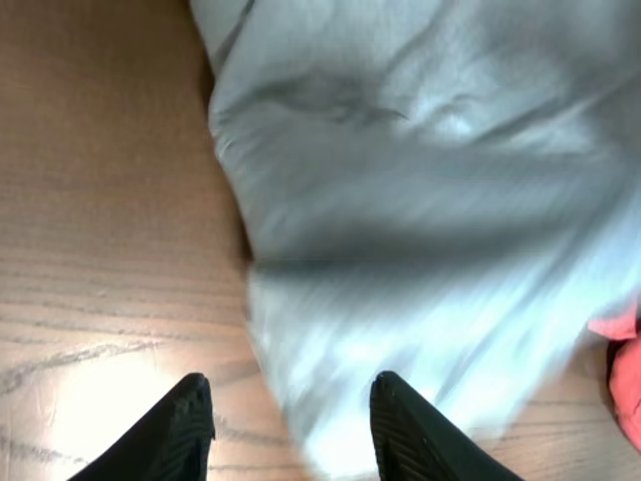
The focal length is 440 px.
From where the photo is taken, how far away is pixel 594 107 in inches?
13.80

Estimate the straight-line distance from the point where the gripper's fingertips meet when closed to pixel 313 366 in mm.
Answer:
149

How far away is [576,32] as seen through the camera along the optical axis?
1.103 ft

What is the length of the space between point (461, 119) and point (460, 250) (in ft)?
0.31

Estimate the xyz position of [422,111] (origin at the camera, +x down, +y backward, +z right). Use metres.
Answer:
(-0.085, -0.291, 0.067)

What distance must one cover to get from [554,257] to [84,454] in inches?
12.38

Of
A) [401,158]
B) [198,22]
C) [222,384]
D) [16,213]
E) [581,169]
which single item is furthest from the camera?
[581,169]

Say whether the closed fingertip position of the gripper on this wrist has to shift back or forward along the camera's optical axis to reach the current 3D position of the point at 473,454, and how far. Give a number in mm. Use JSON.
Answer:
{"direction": "back", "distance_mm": 34}

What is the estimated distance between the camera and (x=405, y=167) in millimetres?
275

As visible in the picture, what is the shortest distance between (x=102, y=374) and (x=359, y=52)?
23.6 centimetres

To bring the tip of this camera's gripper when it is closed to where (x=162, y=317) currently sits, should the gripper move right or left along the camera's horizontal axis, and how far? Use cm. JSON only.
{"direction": "left", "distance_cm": 8.0}

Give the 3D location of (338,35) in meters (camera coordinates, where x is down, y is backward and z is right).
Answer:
(-0.120, -0.255, 0.010)

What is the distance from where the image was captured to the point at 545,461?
1.283 ft

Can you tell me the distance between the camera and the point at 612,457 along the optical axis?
0.43 m

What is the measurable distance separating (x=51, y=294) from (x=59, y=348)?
28 mm

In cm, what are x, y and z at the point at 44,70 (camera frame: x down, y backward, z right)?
(-8.1, -19.6, -13.1)

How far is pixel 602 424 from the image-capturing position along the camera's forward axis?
1.381 feet

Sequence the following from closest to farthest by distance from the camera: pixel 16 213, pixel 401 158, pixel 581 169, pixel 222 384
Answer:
pixel 16 213 → pixel 222 384 → pixel 401 158 → pixel 581 169

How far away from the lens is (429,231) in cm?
26.9

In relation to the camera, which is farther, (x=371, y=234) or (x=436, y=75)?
(x=436, y=75)

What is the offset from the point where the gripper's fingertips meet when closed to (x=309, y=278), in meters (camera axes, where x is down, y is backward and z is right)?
(-0.013, -0.143, 0.001)

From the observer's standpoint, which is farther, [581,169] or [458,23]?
[581,169]

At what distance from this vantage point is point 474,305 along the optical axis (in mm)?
274

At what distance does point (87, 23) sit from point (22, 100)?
49mm

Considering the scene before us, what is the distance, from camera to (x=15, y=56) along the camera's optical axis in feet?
0.62

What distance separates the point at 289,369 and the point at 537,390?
0.25 meters

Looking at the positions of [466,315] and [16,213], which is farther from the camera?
[466,315]
